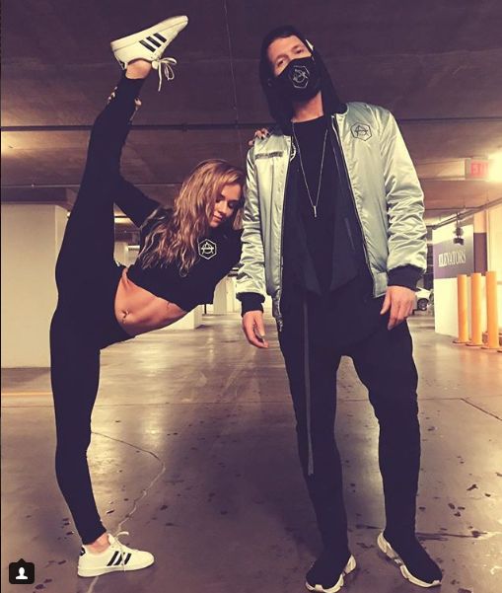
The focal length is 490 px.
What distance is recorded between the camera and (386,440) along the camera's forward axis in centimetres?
159

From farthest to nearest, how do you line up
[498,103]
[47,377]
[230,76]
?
[47,377]
[498,103]
[230,76]

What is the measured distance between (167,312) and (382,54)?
350 centimetres

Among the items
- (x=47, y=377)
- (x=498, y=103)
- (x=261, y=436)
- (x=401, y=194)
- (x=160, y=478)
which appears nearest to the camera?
(x=401, y=194)

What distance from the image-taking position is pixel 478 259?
1053 cm

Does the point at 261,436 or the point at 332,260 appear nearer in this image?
the point at 332,260

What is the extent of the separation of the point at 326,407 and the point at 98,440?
2267 mm

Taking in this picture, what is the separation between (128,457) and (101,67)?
10.7ft

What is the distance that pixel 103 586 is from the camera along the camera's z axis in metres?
1.62

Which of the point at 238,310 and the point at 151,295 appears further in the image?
the point at 238,310

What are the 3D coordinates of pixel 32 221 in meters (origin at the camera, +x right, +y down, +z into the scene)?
(-3.36, -1.15, 7.60)

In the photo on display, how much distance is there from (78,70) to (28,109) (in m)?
1.15

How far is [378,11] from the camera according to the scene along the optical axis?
11.5 ft

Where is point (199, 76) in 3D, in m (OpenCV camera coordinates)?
(-0.46, -1.98, 4.46)

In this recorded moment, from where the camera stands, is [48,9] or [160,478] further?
[48,9]

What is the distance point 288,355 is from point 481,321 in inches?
373

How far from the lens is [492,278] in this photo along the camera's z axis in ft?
28.1

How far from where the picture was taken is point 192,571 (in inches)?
66.5

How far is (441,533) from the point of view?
1.92 meters

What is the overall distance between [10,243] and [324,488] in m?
7.52

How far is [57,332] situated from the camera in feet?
5.18

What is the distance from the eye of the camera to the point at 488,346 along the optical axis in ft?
27.6

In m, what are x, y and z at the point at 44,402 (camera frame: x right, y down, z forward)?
(-1.98, 1.01, 4.74)
